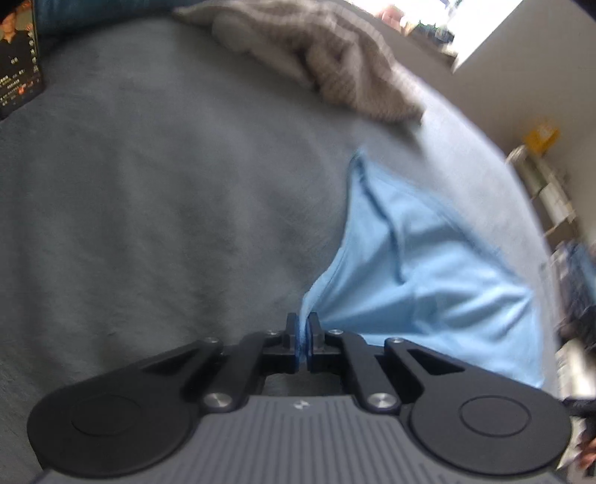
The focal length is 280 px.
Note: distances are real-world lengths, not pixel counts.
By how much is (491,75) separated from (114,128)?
6.653 ft

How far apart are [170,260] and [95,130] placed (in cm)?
15.8

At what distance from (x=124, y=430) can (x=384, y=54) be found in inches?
23.73

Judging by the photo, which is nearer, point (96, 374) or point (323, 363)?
point (323, 363)

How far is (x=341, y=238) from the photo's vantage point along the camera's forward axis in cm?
25.0

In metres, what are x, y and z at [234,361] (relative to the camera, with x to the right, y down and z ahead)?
(-0.020, 0.033, 0.079)

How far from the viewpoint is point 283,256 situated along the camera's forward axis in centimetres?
21.4

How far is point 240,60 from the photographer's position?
34.5cm

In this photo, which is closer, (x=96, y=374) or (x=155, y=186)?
(x=96, y=374)

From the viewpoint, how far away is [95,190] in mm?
165

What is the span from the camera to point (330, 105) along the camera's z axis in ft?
1.240

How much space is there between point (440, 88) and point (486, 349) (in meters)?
1.776

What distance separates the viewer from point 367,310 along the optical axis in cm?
21.6

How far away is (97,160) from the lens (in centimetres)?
17.6

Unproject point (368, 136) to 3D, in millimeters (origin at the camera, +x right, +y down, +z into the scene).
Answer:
(101, -174, 377)

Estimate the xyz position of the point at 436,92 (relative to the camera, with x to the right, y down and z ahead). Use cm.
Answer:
(88.9, -105.4, 142.1)

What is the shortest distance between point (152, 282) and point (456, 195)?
0.476m

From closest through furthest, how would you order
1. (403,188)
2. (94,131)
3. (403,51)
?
1. (94,131)
2. (403,188)
3. (403,51)

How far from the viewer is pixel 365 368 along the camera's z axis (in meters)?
0.076

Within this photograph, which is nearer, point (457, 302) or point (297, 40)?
point (457, 302)

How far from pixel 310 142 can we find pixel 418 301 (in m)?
0.209

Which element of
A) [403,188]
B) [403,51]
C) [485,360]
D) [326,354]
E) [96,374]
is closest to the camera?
[326,354]

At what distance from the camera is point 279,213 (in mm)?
232
